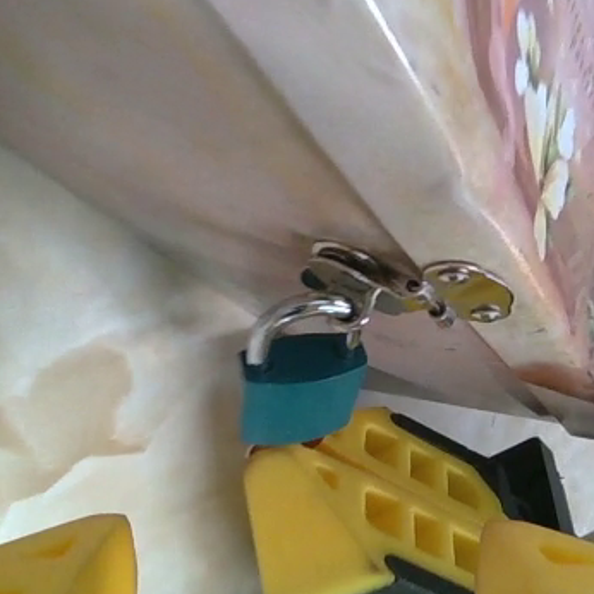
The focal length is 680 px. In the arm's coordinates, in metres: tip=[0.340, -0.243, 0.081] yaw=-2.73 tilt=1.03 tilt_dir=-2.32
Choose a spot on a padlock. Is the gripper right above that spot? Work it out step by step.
Padlock: at (303, 378)
Where the gripper would land: (19, 462)
Offset right in the picture ~ 0.030 m
Offset up in the picture ~ 0.017 m
Picture right, in the arm's axes = (cos(yaw), sin(yaw)) = (cos(-2.73), sin(-2.73)) = (-0.916, -0.400)
Picture up, in the arm's axes = (-sin(yaw), cos(yaw)) = (0.400, -0.916)
Move = offset right * picture right + offset up * picture up = 0.030 * (-0.916, -0.400) + 0.017 * (0.400, -0.916) = (-0.021, -0.028) m
New position = tip + move = (0.340, -0.243) + (-0.021, -0.028) = (0.319, -0.271) m
Distance to move = sqrt((-0.021)**2 + (-0.028)**2) = 0.035 m
Lined up (within 0.02 m)? 0.035 >= 0.02, so no
